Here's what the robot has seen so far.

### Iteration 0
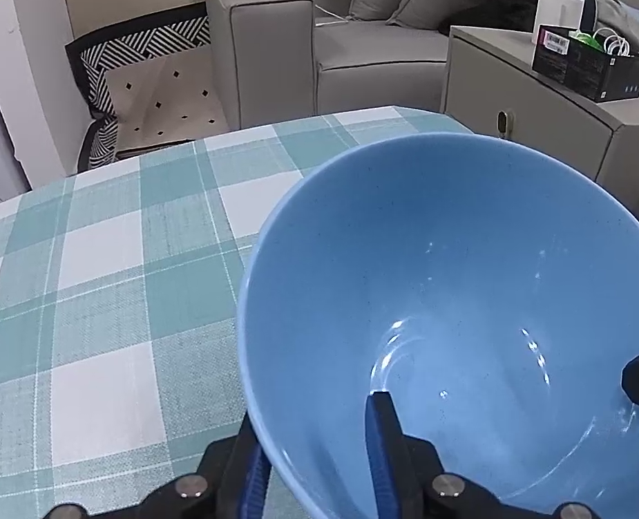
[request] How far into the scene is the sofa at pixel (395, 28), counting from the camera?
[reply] 1171 mm.

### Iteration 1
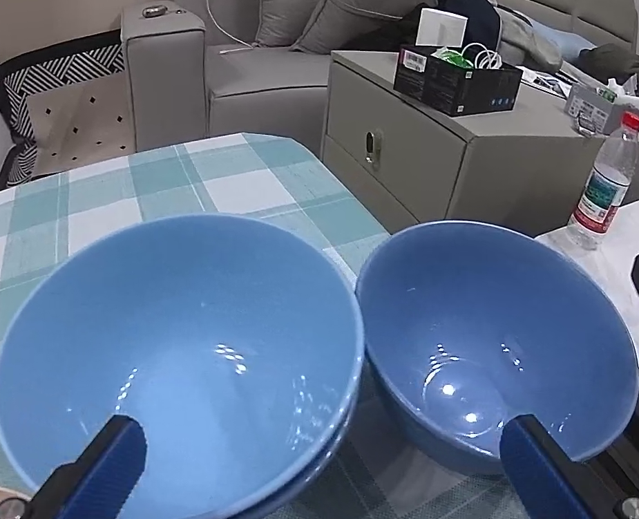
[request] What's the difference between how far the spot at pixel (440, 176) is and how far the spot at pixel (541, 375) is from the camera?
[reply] 351 mm.
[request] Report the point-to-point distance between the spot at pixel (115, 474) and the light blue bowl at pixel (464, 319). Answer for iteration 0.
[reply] 203 mm.

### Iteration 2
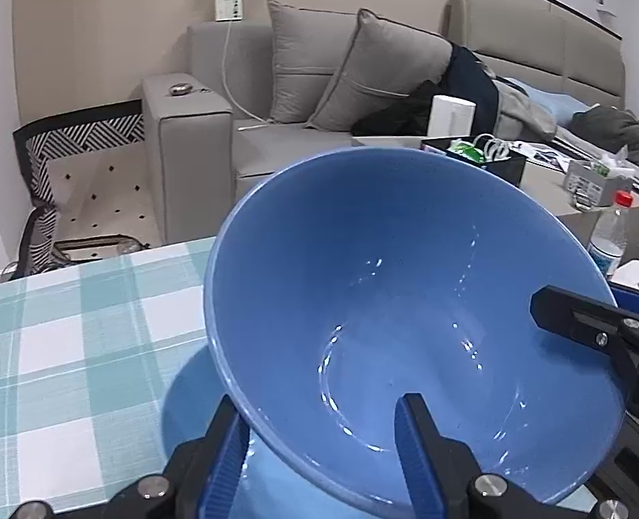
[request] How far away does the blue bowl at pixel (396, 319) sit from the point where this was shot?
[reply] 208 mm.
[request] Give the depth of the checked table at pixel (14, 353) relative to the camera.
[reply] 361 mm.
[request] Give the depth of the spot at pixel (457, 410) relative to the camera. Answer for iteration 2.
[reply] 178 mm.
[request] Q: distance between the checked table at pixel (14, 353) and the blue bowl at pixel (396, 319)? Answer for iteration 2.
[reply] 402 mm.
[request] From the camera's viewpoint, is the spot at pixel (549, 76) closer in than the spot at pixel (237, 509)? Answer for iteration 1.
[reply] No.
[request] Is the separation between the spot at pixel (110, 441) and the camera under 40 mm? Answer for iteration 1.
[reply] No.
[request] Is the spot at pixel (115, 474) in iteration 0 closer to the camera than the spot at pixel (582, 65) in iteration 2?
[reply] Yes.
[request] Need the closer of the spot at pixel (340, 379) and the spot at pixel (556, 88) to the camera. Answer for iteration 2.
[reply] The spot at pixel (340, 379).
